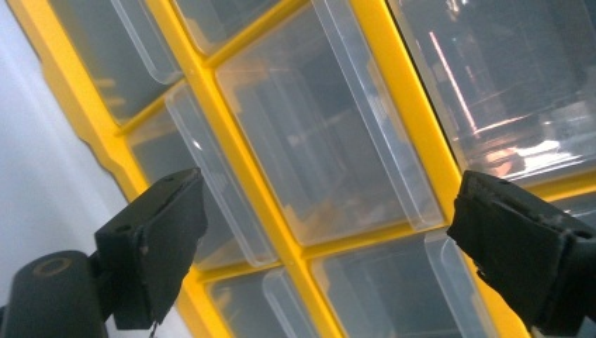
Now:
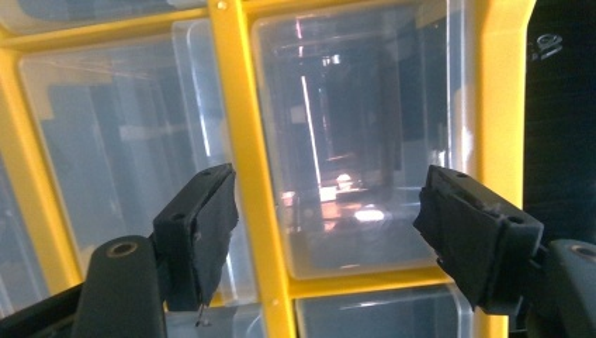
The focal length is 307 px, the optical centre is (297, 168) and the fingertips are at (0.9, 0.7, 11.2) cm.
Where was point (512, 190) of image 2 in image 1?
out of view
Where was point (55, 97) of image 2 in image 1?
[239, 96]
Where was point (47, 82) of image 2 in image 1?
[232, 86]
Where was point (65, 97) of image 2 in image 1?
[245, 94]
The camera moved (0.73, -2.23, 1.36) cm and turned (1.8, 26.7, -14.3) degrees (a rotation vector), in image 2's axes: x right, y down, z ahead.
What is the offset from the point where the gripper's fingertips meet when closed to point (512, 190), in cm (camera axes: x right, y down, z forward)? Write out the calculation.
In image 1: out of view, so can't triangulate
Depth by eye: about 12.1 cm
Right of the camera = (x - centre x) * depth / focal length = (512 - 297) * 12.1 / 307 = 8.5 cm
Down from the camera = (y - centre y) * depth / focal length = (190 - 168) * 12.1 / 307 = 0.9 cm
Offset = (right, down, depth) - fingertips = (8.5, 0.9, 12.1) - (0.9, 0.7, 11.2) = (7.6, 0.2, 0.9) cm
Is that point where the fingertips would close? no
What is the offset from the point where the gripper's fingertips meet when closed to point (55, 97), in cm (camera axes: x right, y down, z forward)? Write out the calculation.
In image 1: (239, 96)
Lens distortion: small
With the camera's turn undone = (239, 96) rotated by (-1.8, -26.7, 14.3) degrees = (91, 57)
Parallax in y = 57 - 97 = -40 px
Pixels from centre = 57 - 168 = -111 px
Depth = (focal length * move down - pixels from centre * move ahead) / parallax = (307 * (-2.23) - (-111) * 1.36) / (-40) = (-684.61 - (-150.96)) / (-40) = -533.65 / (-40) = 13.3 cm
Right of the camera = (x - centre x) * depth / focal length = (55 - 297) * 13.3 / 307 = -10.5 cm
Down from the camera = (y - centre y) * depth / focal length = (97 - 168) * 13.3 / 307 = -3.1 cm
Offset = (right, down, depth) - fingertips = (-10.5, -3.1, 13.3) - (0.9, 0.7, 11.2) = (-11.4, -3.8, 2.1) cm
Is that point where the fingertips would close? no
